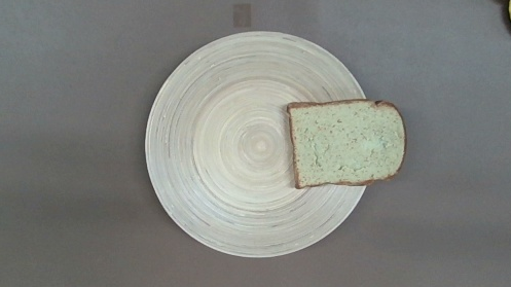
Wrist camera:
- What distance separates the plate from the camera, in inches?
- 21.7 inches
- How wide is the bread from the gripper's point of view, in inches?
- 5.5 inches
